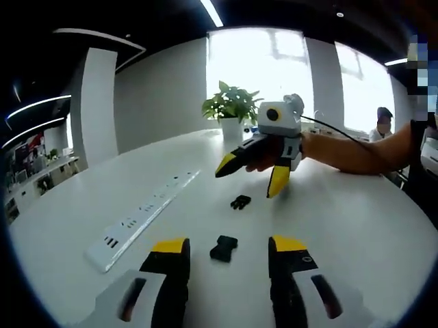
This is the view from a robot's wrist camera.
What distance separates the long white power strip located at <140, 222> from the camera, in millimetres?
It's about 167 millimetres away.

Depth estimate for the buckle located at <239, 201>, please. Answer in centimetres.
Looks like 21.0 centimetres.

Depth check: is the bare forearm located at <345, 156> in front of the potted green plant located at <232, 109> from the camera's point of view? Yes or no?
Yes

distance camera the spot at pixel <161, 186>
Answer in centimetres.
It's roughly 27.3 centimetres from the lens.

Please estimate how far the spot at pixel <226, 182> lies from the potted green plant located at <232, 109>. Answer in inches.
Looks like 22.1 inches.

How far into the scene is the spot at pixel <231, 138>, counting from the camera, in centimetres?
Maybe 86.5 centimetres.

